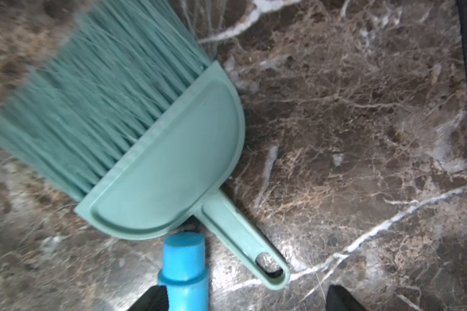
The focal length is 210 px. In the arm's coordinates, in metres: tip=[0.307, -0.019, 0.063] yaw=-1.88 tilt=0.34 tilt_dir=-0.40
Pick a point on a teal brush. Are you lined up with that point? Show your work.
Teal brush: at (125, 121)
Where the gripper would land: (243, 241)
Error right in the picture ≈ -0.073 m
Error up in the picture ≈ 0.075 m
Picture right, in the arm's axes = (cos(yaw), sin(yaw)) = (cos(-1.88), sin(-1.88)) = (-0.304, -0.953)
Picture up, in the arm's axes = (-sin(yaw), cos(yaw)) = (0.953, -0.304)
Move = error right · picture right + error up · picture up = -0.073 · (-0.304, -0.953) + 0.075 · (0.953, -0.304) = (0.094, 0.047) m
New position = tip + move = (0.307, -0.019) + (0.094, 0.047) = (0.401, 0.028) m
Distance to move = √(0.094² + 0.047²) = 0.105 m
Lined up (within 0.02 m)? 0.105 ≥ 0.02, so no
